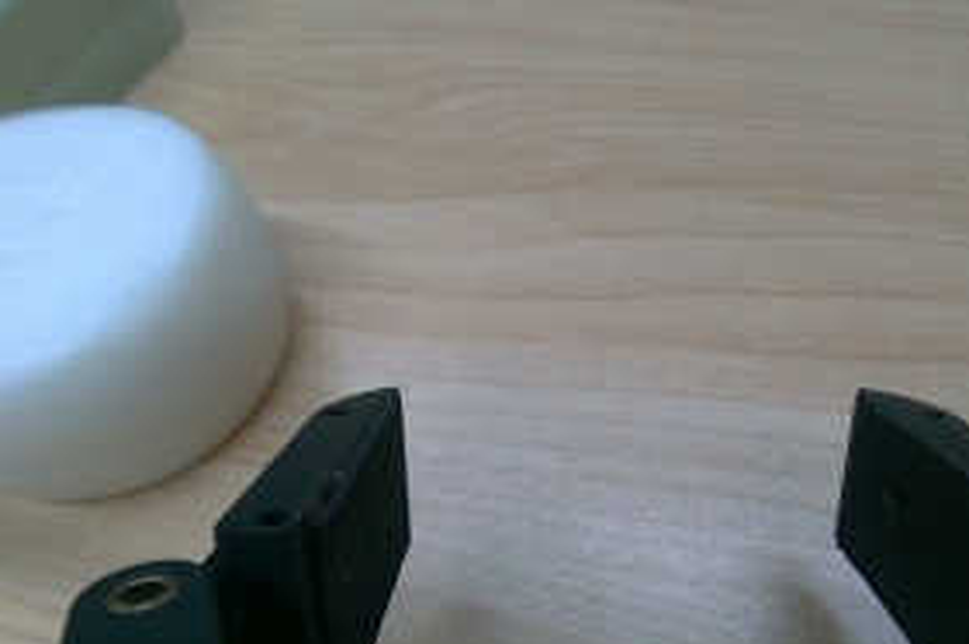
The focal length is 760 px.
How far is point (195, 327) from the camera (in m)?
0.113
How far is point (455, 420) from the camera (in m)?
0.135
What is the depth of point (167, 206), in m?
0.114
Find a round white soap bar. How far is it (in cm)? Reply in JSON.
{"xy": [60, 292], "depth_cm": 10.6}
